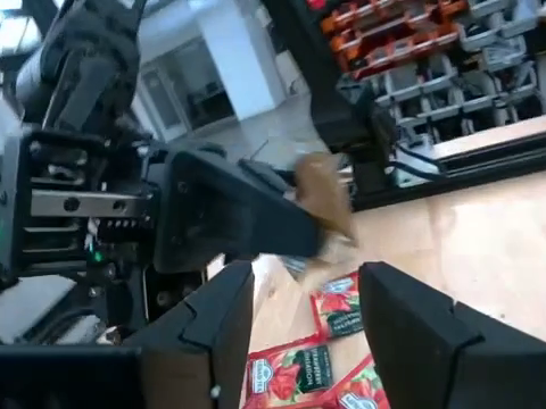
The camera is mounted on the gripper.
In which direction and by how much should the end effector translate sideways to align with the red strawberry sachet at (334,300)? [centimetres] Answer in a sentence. Relative to the jaws, the side-to-side position of the red strawberry sachet at (334,300) is 5.1 cm to the right.
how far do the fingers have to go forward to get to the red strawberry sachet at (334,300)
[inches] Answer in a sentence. Only counting the approach direction, the red strawberry sachet at (334,300) is forward of the fingertip plane by 8.0 in.
